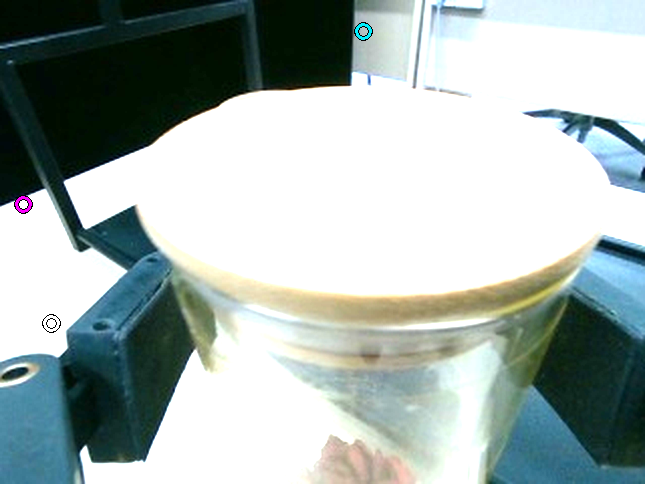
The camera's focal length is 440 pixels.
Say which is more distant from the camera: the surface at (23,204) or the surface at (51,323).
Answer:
The surface at (23,204).
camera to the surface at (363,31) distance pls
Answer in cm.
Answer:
Roughly 173.3 cm.
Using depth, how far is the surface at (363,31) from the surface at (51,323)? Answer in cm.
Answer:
Roughly 175.3 cm.
